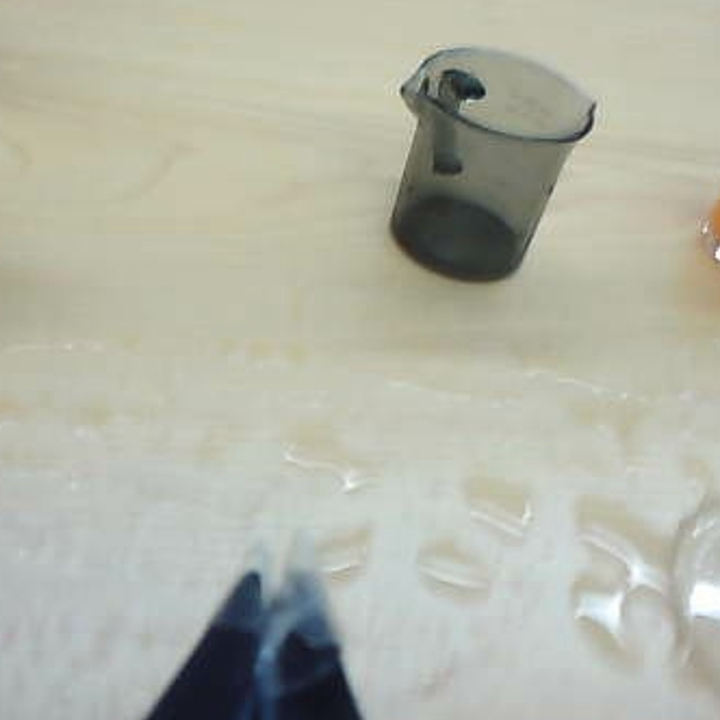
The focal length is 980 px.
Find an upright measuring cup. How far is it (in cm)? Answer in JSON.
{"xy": [484, 163], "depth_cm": 30.6}
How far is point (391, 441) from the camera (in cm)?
27.2
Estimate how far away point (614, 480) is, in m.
0.278
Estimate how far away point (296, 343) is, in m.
0.294
